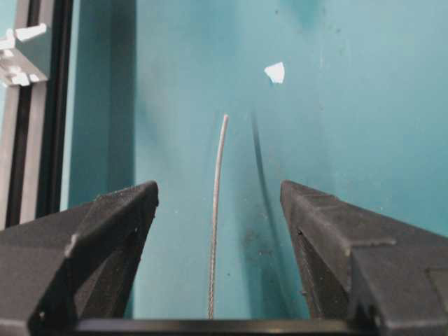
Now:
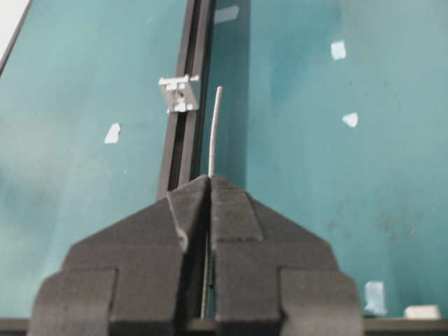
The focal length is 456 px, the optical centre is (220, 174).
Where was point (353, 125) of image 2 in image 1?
[280, 80]
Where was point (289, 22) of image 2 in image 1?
out of view
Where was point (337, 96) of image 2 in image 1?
[257, 34]
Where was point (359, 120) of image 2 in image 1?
[287, 72]
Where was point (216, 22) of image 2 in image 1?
out of view
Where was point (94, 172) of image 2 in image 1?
out of view
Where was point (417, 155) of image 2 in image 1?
[366, 125]
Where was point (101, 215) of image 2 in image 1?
out of view
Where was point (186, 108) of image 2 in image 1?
[29, 79]
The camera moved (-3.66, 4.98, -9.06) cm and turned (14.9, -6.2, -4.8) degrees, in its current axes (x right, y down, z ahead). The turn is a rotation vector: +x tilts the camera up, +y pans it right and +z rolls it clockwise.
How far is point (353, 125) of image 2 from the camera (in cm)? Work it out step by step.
Match in image 1: (280, 80)
Lens distortion: small
Corrected for the turn = (280, 80) rotated by (-14.9, 6.2, 4.8) degrees = (333, 207)
Disparity in y = 207 - 125 = 82 px
Pixels from centre = 207 - 174 = 33 px
Depth = (focal length · move down - pixels from centre · move ahead) / disparity = (456 · 4.98 - 33 · (-9.06)) / 82 = (2270.88 - (-298.98)) / 82 = 2569.86 / 82 = 31.3 cm
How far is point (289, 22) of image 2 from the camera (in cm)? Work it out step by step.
Match in image 1: out of view, so can't triangulate
Depth ≈ 38.3 cm
